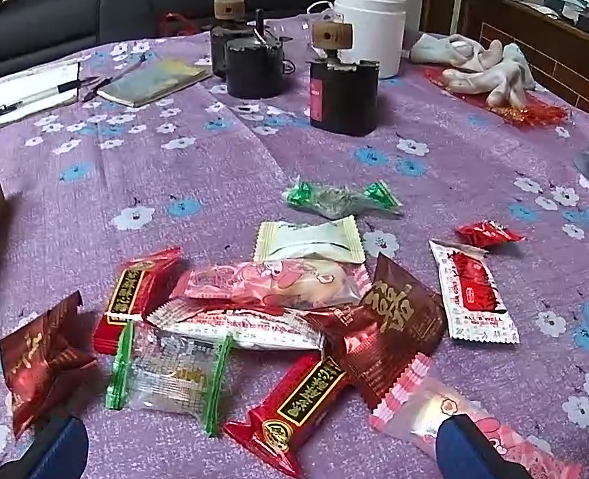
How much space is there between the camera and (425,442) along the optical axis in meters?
0.151

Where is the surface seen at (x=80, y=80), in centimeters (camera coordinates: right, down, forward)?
(-25.6, -20.4, 44.2)

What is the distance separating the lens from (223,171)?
290mm

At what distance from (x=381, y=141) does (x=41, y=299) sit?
28.0cm

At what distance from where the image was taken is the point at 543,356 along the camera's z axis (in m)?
0.188

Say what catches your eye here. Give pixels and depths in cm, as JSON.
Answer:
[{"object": "pink character pack", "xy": [508, 438], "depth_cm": 13.6}, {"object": "white tub", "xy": [368, 28], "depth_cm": 42.5}]

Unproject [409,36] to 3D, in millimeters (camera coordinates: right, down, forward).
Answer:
(169, -299, 546)

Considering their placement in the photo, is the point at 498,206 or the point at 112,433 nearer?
the point at 112,433

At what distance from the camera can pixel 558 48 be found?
2.978ft

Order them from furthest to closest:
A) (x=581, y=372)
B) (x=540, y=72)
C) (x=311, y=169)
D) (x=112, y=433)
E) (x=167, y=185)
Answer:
(x=540, y=72), (x=311, y=169), (x=167, y=185), (x=581, y=372), (x=112, y=433)

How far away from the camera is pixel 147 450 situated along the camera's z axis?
0.144m

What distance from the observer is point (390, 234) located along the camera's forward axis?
254mm

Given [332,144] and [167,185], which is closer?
[167,185]

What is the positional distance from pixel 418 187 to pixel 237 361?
0.614 feet

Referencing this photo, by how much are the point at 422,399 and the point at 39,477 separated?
5.43 inches

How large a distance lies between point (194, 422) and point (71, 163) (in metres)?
0.244

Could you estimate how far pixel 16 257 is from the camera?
0.221 meters

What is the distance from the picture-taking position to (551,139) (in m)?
0.384
